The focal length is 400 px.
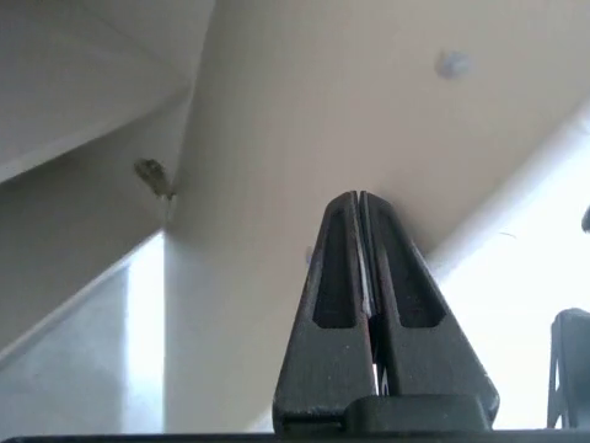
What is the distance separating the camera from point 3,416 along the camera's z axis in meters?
0.551

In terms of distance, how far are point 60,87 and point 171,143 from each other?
0.481 ft

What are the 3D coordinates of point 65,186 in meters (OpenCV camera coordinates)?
(-0.341, -0.052, 0.634)

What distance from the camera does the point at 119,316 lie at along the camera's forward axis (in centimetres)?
67.9

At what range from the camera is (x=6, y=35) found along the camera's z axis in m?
0.432

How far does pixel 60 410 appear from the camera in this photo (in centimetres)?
57.7

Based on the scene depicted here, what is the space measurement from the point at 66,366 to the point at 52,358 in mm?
23

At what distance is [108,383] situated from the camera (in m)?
0.619

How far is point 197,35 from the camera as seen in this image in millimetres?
456

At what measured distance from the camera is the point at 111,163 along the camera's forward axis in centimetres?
62.1

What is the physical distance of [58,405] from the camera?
57.9 centimetres

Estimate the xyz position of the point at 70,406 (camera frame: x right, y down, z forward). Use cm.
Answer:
(-31.1, 25.8, 58.4)

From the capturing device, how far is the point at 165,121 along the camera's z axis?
0.529 metres

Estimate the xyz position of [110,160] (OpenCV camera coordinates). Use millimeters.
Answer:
(-270, -89, 618)
